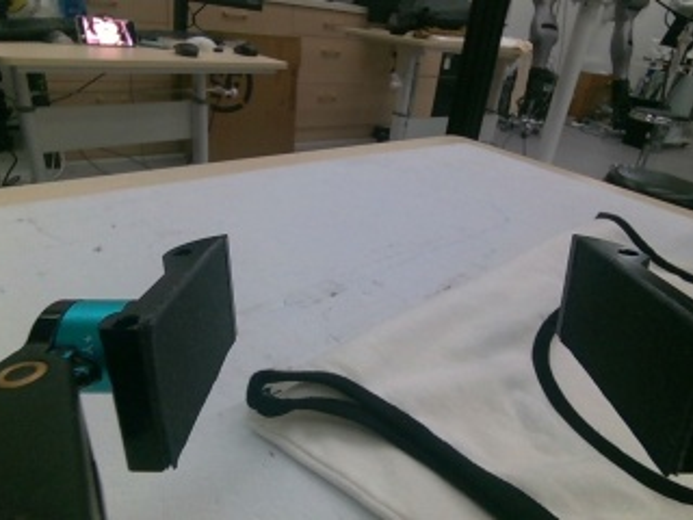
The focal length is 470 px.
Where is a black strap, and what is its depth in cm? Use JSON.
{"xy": [477, 490], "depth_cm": 17.0}
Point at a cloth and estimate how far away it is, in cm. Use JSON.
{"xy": [442, 360], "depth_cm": 23.5}
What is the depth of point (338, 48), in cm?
264.4
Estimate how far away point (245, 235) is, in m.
0.33
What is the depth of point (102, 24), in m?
1.40
